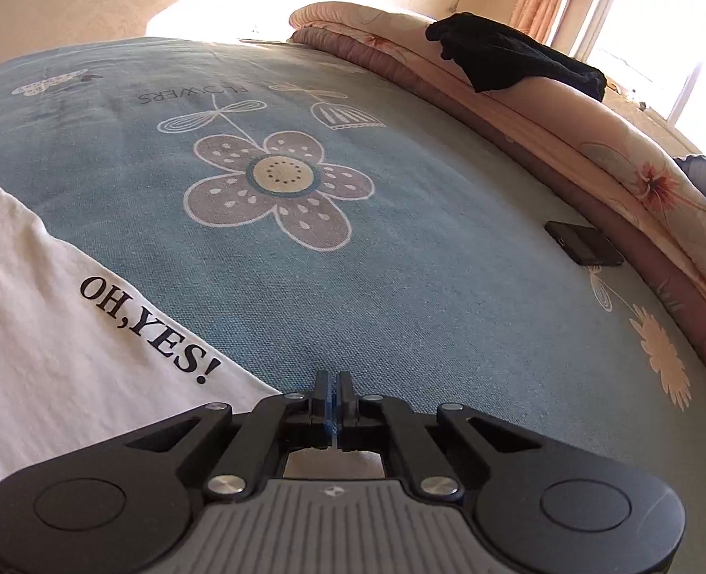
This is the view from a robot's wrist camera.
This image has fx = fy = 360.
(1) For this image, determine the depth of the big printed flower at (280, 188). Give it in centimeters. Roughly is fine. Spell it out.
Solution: twenty-seven centimetres
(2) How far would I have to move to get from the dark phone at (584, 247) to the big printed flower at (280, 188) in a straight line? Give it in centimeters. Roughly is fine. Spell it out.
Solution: thirty-nine centimetres
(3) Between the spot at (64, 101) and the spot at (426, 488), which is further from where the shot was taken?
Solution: the spot at (64, 101)
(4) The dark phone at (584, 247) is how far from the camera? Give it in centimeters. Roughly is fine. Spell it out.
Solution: forty centimetres
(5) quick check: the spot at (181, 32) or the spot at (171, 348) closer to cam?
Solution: the spot at (171, 348)
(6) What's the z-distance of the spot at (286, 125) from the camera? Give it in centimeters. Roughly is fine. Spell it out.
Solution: thirty-five centimetres
